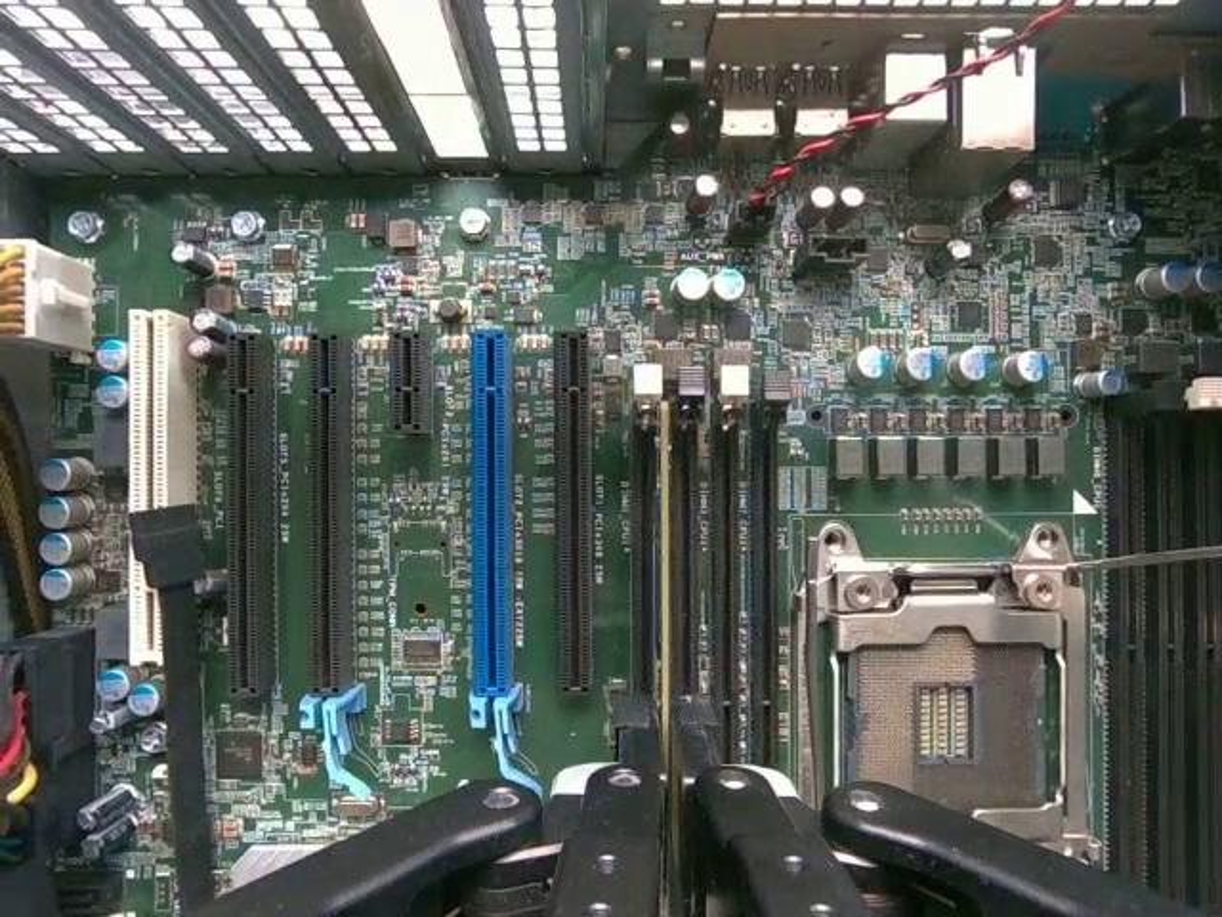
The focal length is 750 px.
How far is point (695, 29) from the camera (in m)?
0.164
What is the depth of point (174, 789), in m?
0.182
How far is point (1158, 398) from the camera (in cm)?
18.0
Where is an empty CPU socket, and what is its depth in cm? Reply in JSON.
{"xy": [946, 696], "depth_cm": 19.3}
